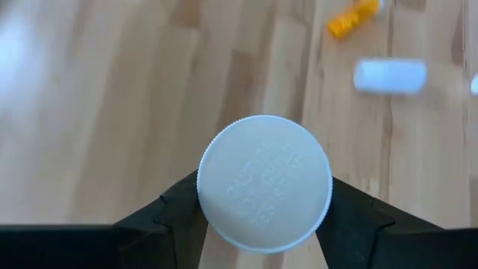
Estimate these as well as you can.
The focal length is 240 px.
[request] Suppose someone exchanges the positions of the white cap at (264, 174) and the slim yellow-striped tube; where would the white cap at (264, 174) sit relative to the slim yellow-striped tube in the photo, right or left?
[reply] right
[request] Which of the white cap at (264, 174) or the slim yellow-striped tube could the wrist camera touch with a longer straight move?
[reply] the slim yellow-striped tube
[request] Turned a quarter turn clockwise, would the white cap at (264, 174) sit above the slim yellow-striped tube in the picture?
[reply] yes
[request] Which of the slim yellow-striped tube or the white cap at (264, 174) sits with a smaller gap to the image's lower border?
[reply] the white cap
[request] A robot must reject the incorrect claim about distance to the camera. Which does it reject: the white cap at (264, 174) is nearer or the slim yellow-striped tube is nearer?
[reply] the slim yellow-striped tube is nearer
